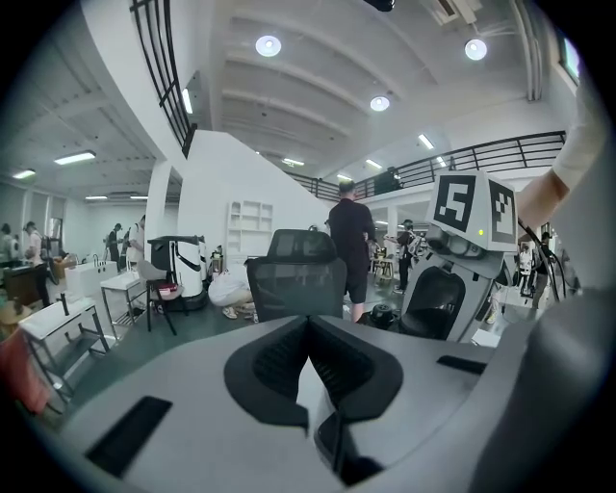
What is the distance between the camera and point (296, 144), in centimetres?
713 centimetres
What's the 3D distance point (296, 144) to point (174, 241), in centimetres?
772 centimetres
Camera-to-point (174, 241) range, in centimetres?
174 centimetres
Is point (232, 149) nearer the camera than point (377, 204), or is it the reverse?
point (232, 149)
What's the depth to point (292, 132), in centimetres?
621 centimetres
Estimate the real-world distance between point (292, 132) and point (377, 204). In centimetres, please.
536 centimetres
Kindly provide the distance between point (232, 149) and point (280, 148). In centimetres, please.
516 centimetres
